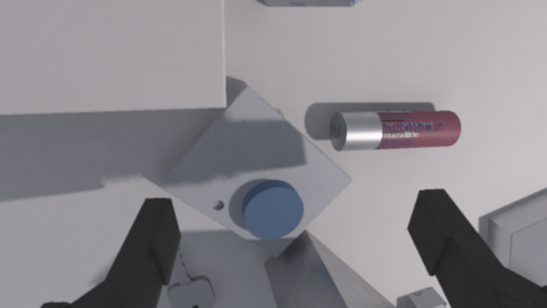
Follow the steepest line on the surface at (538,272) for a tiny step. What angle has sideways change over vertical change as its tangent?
Around 90 degrees.
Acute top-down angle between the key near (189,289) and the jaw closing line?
Around 82 degrees.
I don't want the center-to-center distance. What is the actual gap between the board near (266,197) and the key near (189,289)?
Around 0.029 m.
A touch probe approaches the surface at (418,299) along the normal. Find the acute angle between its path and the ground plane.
Around 0 degrees.
